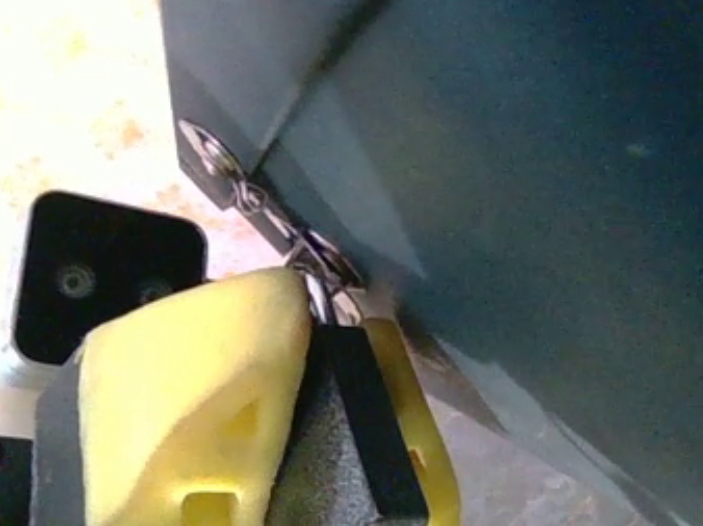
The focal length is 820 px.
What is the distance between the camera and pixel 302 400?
9.9 centimetres

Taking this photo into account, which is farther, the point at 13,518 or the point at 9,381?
the point at 9,381

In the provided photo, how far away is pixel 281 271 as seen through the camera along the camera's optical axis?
0.337 ft

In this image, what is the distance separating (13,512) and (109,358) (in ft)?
0.184

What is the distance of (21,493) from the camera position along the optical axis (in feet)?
0.491

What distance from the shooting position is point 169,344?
0.103 metres

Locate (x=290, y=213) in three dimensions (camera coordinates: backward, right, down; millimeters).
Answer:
(-110, -8, -7)

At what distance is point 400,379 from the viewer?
0.106 m

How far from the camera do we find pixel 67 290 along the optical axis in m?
0.182

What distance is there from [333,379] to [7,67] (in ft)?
2.461

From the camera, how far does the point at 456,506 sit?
0.377ft

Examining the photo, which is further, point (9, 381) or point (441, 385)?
point (9, 381)

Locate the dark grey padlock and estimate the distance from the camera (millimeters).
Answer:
(337, 435), 92 millimeters

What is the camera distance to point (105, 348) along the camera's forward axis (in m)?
0.113

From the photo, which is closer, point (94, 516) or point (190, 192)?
point (94, 516)

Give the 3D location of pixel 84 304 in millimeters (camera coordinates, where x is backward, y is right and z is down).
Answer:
(-183, -59, 9)

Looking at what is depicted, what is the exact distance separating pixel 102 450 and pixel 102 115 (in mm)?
708
